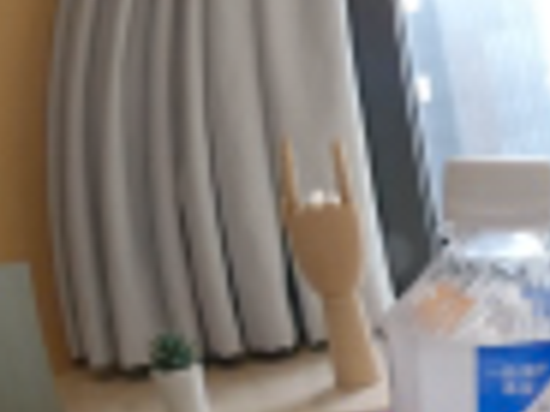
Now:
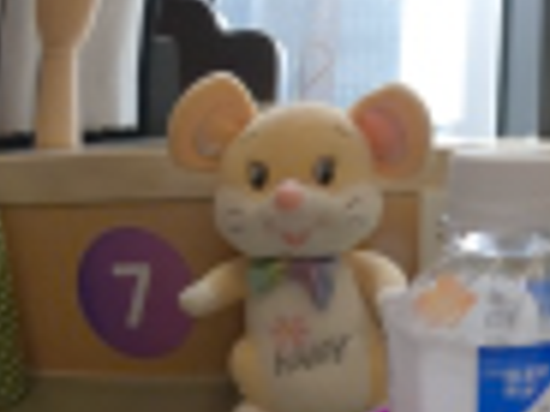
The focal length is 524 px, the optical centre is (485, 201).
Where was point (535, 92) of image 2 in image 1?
out of view
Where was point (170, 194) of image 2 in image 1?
out of view
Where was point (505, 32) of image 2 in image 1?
out of view
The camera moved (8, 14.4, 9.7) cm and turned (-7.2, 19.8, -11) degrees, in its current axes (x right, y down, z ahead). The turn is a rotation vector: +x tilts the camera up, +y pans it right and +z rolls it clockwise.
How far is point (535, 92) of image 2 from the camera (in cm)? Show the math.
In image 1: out of view, so can't triangulate
Depth ≈ 107.9 cm
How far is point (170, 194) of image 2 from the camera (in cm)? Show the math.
In image 1: out of view, so can't triangulate
Depth ≈ 37.0 cm
